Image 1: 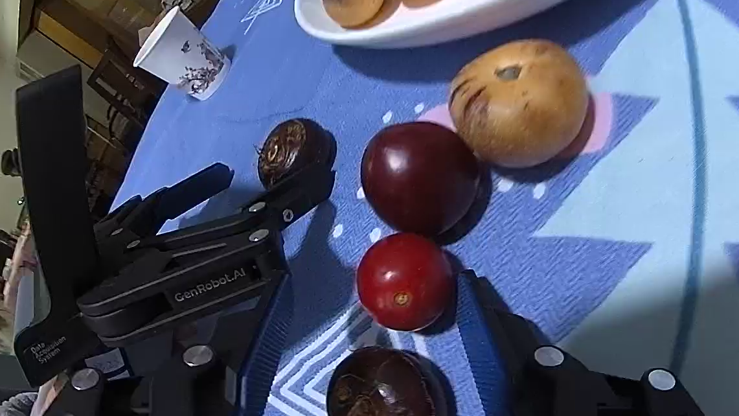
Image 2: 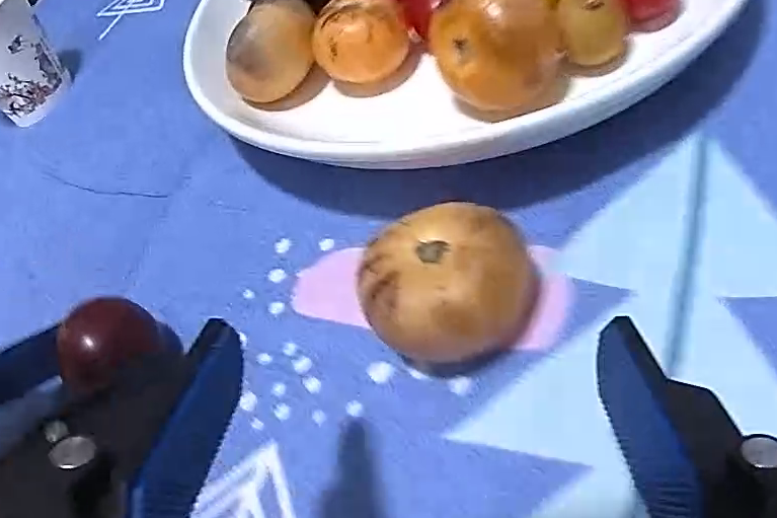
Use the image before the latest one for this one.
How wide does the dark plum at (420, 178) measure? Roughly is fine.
4 centimetres
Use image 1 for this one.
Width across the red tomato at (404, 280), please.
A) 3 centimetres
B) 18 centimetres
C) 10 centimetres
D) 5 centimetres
A
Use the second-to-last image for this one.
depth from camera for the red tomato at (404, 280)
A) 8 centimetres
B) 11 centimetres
B
